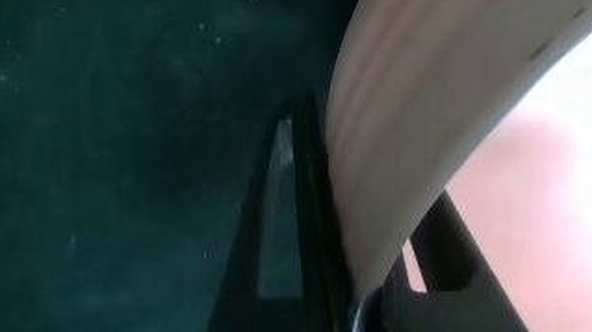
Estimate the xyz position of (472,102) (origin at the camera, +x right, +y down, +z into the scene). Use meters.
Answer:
(0.019, -0.007, 0.063)

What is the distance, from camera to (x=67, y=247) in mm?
161

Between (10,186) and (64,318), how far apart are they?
0.198 ft

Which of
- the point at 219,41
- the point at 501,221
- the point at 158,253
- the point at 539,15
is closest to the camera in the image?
the point at 539,15

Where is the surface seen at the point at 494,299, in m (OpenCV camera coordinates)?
(0.024, 0.016, 0.075)

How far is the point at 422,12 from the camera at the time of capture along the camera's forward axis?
0.230 ft

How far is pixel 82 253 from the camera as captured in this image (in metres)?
0.165

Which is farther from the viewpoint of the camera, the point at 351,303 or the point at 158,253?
the point at 158,253

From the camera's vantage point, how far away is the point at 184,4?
11.8 cm

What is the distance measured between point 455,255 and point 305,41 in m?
0.070

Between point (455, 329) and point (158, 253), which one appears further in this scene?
point (158, 253)

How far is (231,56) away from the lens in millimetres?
132

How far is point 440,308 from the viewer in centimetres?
7.4

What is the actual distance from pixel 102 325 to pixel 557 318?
0.134m

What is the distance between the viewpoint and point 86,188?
14.7 cm

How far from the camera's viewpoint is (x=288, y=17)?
0.426 feet

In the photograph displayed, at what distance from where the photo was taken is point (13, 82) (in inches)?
4.68

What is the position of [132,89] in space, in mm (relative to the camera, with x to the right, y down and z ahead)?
(-36, -17, 130)

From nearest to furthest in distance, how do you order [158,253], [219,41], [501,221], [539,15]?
[539,15]
[219,41]
[501,221]
[158,253]

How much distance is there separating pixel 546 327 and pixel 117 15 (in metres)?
0.126

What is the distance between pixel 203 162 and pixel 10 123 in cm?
4.7
